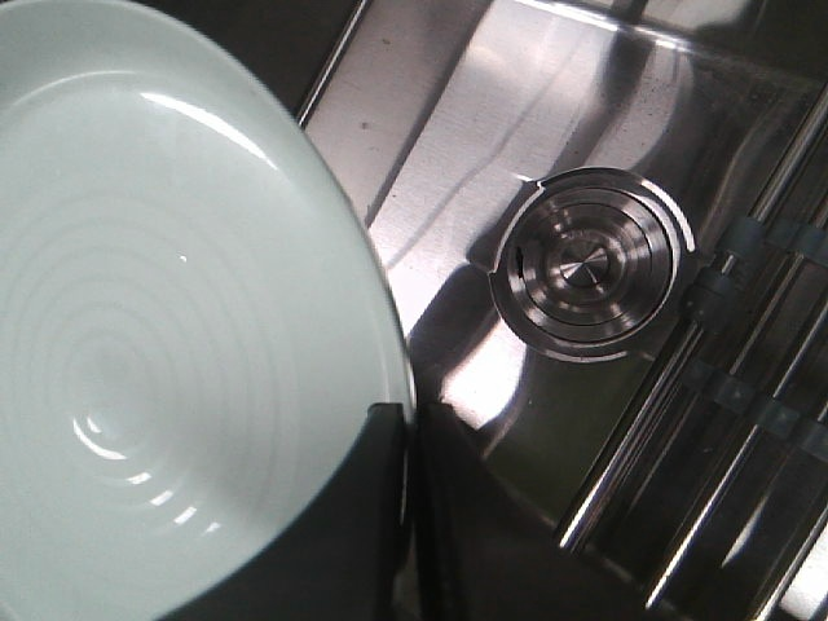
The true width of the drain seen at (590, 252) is 4.6 inches.
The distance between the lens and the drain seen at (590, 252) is 17.5 inches.
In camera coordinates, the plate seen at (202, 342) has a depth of 6.0 inches.
